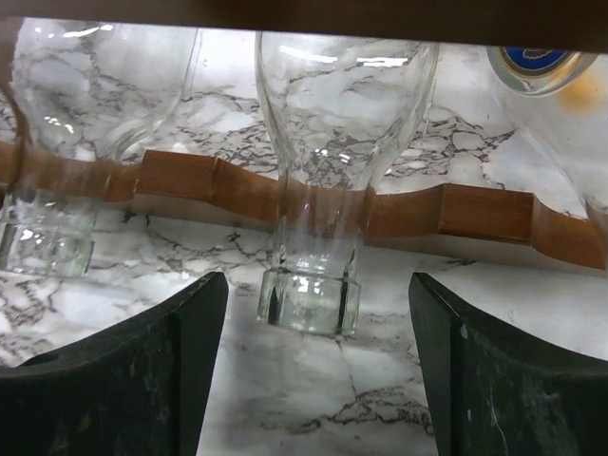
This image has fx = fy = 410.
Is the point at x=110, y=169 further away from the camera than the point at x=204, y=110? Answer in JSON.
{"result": false}
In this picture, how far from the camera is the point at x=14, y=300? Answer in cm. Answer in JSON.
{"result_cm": 18.0}
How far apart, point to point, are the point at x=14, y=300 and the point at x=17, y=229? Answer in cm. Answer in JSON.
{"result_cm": 5.8}
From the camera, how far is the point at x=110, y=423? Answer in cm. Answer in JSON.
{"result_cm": 7.2}
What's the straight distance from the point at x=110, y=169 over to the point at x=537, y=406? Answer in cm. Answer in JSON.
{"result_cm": 15.1}
